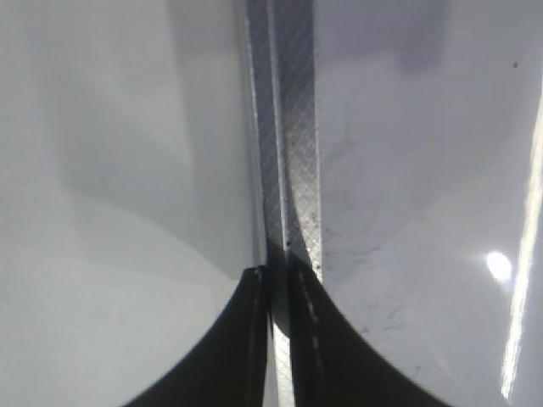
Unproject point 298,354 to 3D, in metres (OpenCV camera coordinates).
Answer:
(0.006, 0.036, 0.091)

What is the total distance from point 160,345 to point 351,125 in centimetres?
8.4

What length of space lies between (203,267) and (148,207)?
23 millimetres

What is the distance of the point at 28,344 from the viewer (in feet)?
0.38

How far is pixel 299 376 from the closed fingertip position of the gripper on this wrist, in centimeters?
3.2

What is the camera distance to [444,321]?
5.28 inches

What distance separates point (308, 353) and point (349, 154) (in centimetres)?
5.1

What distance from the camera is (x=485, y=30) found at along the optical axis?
101mm

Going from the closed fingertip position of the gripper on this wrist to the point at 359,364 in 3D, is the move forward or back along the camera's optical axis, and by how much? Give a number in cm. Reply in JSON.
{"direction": "back", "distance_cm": 4.7}

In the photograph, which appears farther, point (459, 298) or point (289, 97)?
point (459, 298)

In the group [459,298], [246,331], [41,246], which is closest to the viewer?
[246,331]

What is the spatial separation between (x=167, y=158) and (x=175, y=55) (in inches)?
0.97

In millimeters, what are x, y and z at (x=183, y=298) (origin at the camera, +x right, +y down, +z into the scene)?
(-25, 31, 119)

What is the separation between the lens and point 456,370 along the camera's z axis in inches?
5.65

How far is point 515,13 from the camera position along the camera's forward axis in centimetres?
10.1

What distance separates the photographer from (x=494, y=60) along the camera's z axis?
104 mm

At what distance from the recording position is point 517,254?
5.08 inches

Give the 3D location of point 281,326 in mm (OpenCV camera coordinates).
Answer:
(3, 41, 123)

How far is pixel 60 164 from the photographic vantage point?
9.9 centimetres

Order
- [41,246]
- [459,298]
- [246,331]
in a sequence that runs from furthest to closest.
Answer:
1. [459,298]
2. [41,246]
3. [246,331]

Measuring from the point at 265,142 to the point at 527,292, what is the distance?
101 mm

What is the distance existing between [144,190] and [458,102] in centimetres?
8.3

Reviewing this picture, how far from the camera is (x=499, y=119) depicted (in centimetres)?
11.1

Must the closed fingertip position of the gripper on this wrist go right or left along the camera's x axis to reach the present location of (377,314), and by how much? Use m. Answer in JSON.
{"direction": "right", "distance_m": 0.030}

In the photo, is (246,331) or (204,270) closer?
(246,331)

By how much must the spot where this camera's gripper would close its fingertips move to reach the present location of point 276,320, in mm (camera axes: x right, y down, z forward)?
(-1, 3, 3)
